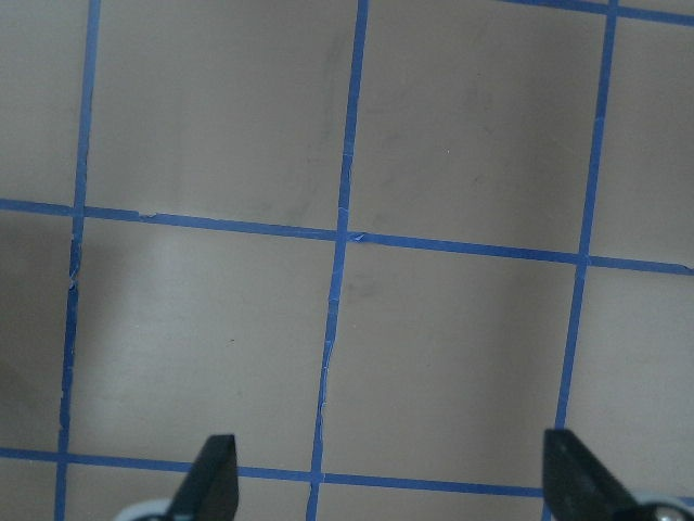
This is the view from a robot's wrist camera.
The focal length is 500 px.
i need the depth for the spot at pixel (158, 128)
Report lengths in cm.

46.2

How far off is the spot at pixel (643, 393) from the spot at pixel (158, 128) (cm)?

53.3

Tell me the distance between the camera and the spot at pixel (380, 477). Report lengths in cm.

49.1

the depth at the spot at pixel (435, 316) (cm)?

48.5

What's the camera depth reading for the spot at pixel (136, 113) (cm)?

46.0

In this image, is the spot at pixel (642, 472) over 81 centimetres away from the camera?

no

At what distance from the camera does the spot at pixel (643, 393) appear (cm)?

49.9

